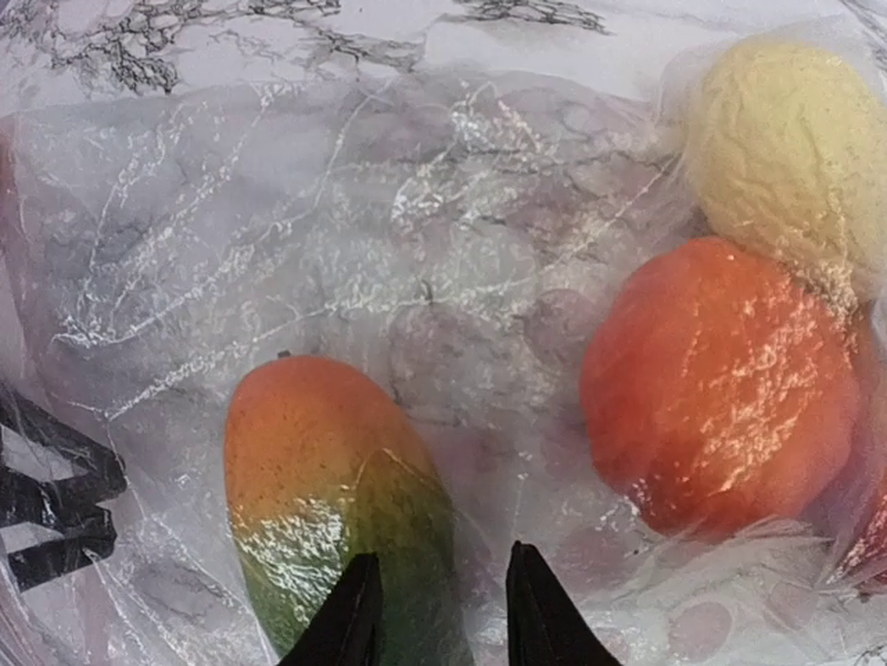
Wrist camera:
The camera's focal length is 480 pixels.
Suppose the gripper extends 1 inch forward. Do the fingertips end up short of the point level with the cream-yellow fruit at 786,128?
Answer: Yes
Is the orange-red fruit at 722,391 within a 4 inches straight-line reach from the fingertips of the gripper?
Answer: Yes
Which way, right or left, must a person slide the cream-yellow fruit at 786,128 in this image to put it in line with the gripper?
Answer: Left
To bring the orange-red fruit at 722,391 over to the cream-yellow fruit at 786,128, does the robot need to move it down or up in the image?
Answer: Up
